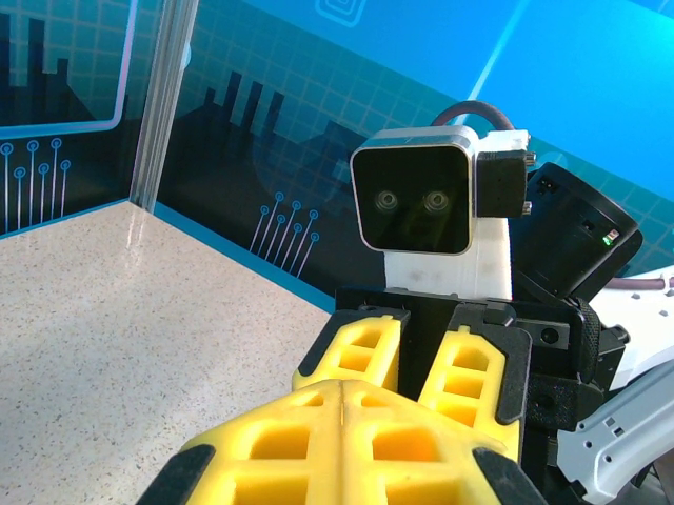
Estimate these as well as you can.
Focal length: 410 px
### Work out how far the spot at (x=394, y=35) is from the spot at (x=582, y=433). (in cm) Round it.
58 centimeters

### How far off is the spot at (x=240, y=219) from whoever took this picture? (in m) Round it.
0.82 meters

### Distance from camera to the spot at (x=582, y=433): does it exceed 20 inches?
no

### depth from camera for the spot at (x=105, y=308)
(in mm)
550 millimeters

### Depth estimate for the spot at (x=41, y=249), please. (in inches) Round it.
23 inches

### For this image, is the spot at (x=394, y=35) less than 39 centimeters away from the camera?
no

